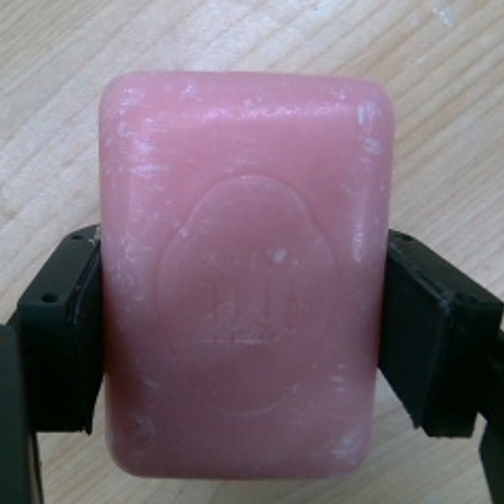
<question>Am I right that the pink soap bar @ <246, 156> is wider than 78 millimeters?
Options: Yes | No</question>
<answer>No</answer>
